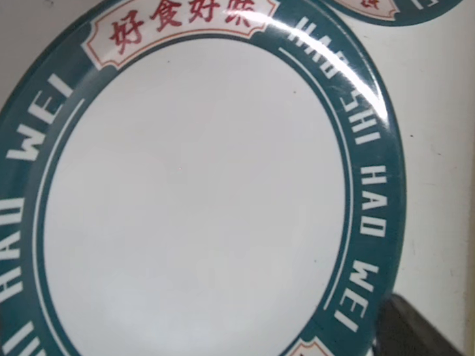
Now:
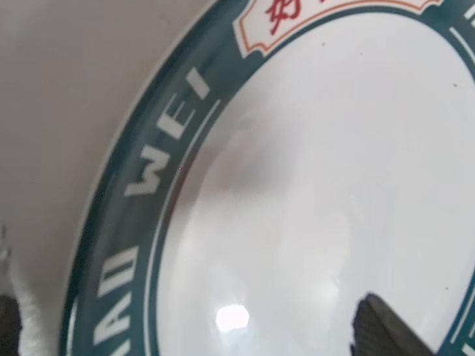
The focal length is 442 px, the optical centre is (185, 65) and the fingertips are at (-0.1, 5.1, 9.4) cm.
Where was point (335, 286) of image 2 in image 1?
[207, 250]
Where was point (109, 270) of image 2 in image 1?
out of view
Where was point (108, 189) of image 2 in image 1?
out of view
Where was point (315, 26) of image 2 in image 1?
[158, 48]
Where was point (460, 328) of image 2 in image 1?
[332, 297]
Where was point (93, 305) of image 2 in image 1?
out of view
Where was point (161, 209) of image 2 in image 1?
[42, 173]
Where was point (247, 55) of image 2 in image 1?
[101, 68]
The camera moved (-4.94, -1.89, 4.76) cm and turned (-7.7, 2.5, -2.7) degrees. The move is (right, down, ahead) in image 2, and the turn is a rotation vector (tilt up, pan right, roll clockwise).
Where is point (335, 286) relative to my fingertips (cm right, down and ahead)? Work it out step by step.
In image 1: (207, 250)
Lens distortion: small
With the camera's turn undone = (207, 250) rotated by (7.7, -2.5, 2.7) degrees = (180, 184)
Parallax in x = 180 - 335 = -155 px
Pixels from centre = 180 - 185 = -5 px
Depth = (focal length * move right - pixels from centre * move ahead) / parallax = (442 * (-4.94) - (-5) * 4.76) / (-155) = (-2183.48 - (-23.8)) / (-155) = -2159.68 / (-155) = 13.9 cm
Right of the camera: about 4.7 cm
Down from the camera: about 6.5 cm
From the fingertips = (right, down, depth) - fingertips = (4.7, 6.5, 13.9) - (-0.1, 5.1, 9.4) = (4.8, 1.4, 4.5) cm
Is that point where the fingertips would close? no
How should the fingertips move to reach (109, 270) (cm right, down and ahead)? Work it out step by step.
In image 1: out of view, so can't triangulate
Estimated depth: about 9.0 cm
Right of the camera: about -1.5 cm
Down from the camera: about 3.9 cm
From the fingertips = (right, down, depth) - fingertips = (-1.5, 3.9, 9.0) - (-0.1, 5.1, 9.4) = (-1.4, -1.2, -0.4) cm
Is that point where the fingertips would close? maybe
